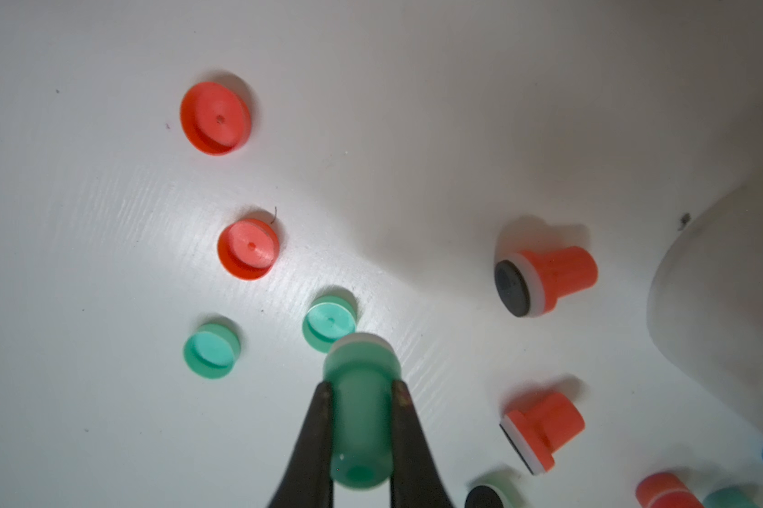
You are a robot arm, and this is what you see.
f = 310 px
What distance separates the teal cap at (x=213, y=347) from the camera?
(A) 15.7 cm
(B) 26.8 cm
A
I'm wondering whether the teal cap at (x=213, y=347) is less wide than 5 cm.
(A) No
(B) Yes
B
